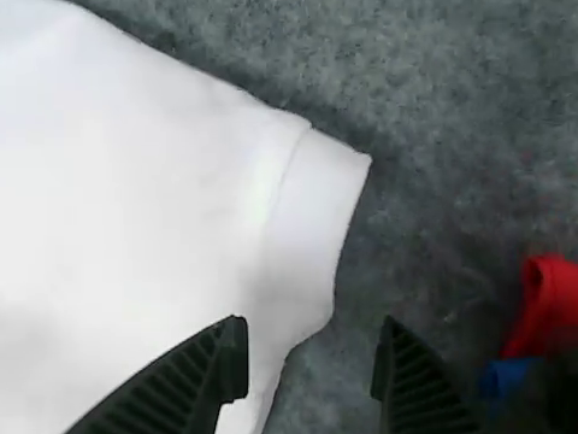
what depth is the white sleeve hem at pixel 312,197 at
Around 16.7 centimetres.
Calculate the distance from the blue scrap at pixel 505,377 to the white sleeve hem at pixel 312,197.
Around 7.6 centimetres.
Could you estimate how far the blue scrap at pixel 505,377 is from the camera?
Around 15.0 centimetres.
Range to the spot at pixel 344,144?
Around 17.5 centimetres.
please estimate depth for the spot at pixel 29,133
Around 15.9 centimetres.
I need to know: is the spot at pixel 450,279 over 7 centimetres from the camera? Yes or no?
Yes.
